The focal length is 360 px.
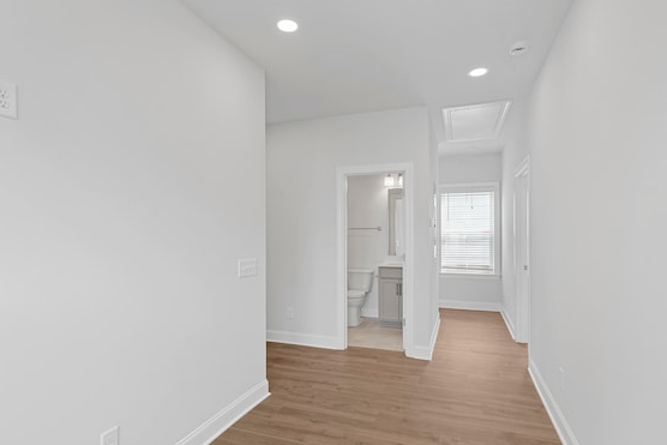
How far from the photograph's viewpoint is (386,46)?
8.74 ft

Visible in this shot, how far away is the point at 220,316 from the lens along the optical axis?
2.44 meters

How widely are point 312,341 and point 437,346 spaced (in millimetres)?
1486

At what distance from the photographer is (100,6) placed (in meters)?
1.71

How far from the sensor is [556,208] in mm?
2529

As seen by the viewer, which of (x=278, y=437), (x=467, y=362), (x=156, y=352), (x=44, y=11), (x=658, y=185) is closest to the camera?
(x=658, y=185)

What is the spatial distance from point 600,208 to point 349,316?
389 cm

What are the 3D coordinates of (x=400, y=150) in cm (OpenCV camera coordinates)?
(73, -78, 392)

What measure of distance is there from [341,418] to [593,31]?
9.28 ft

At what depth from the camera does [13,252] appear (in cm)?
136

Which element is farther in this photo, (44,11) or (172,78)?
(172,78)

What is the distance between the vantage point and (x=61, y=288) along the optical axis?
4.95 feet

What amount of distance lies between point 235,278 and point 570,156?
236cm

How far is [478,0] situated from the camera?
217 cm

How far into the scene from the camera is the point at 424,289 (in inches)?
151

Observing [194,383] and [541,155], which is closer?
[194,383]

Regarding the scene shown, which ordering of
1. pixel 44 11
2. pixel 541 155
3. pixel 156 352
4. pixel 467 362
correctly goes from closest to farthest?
pixel 44 11 → pixel 156 352 → pixel 541 155 → pixel 467 362

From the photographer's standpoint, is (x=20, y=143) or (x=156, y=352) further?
(x=156, y=352)

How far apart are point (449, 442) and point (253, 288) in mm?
1726

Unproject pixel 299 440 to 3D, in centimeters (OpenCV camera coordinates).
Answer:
(-22, 142, 230)

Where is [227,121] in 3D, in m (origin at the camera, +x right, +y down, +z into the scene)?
(-0.74, -0.70, 2.56)

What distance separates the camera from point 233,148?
2629 mm

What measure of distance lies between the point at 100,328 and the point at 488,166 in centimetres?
605
